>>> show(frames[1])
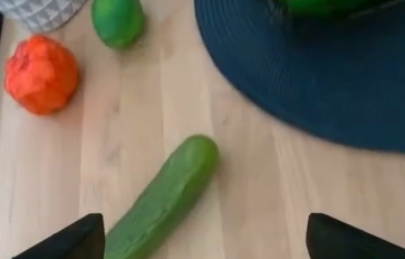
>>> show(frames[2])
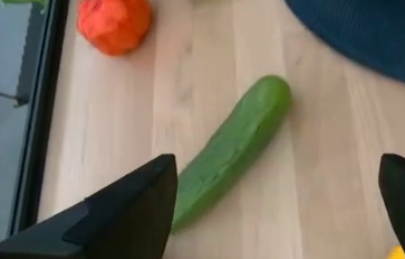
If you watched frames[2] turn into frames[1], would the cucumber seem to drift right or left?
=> left
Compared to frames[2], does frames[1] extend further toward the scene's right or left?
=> right
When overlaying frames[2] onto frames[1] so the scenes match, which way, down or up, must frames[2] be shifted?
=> down
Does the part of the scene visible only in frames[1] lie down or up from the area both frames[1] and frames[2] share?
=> up
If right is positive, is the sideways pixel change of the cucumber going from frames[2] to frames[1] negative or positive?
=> negative
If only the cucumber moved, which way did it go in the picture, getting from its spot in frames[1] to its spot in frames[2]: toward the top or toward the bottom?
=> toward the top
